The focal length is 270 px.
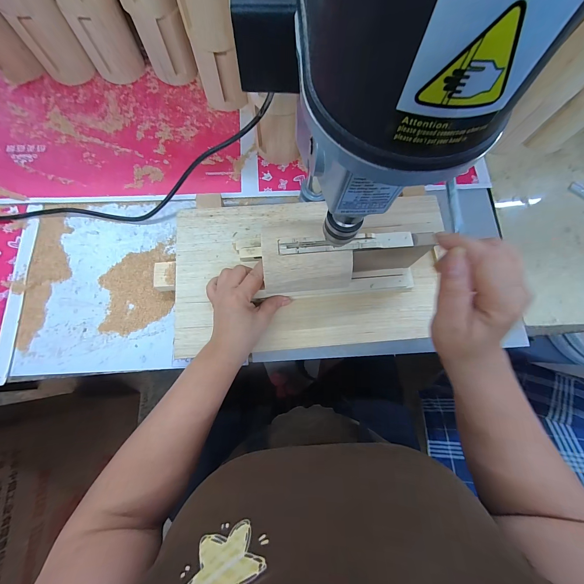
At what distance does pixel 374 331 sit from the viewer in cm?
36.0

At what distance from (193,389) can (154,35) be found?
20.41 inches

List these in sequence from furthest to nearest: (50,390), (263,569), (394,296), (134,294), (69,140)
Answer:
(50,390)
(69,140)
(134,294)
(394,296)
(263,569)

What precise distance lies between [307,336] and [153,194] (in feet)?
1.084

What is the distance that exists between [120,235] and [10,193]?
18.8 centimetres

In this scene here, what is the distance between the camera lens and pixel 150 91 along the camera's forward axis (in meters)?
0.484

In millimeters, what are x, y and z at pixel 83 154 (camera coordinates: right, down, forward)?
(-340, -224, 445)

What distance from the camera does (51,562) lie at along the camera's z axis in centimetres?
21.0

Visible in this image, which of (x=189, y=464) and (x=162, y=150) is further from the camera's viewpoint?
(x=162, y=150)

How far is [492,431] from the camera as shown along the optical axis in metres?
0.228

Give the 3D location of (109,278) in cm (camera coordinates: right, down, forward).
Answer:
(-26.4, -1.9, 39.5)

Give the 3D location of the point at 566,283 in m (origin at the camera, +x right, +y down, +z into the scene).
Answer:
(0.421, -0.013, 0.420)

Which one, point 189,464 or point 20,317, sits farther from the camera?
point 20,317

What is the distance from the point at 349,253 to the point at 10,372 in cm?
46.2

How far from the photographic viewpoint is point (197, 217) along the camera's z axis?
39.3cm

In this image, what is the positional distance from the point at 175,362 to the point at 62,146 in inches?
16.08

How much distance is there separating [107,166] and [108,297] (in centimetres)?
22.1

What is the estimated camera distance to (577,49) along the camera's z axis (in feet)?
1.073

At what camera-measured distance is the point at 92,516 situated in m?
0.226

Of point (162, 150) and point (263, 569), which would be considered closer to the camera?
point (263, 569)

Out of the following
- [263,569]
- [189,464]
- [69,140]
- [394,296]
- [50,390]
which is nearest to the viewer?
[263,569]

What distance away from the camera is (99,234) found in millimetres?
416

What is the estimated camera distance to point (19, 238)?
406 millimetres
